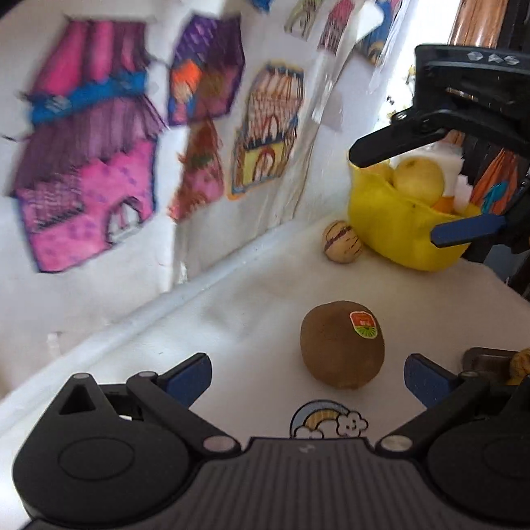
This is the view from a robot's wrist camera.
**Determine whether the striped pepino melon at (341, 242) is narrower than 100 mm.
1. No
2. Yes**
2. Yes

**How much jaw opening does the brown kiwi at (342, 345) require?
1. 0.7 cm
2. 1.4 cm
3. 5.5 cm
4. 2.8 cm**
3. 5.5 cm

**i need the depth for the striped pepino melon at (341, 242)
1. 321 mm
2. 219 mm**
1. 321 mm

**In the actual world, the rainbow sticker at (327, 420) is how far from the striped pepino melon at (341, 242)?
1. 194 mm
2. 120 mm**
1. 194 mm

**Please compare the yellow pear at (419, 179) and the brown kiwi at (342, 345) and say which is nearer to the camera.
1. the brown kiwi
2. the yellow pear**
1. the brown kiwi

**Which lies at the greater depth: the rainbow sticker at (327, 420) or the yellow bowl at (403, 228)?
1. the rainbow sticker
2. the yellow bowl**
2. the yellow bowl

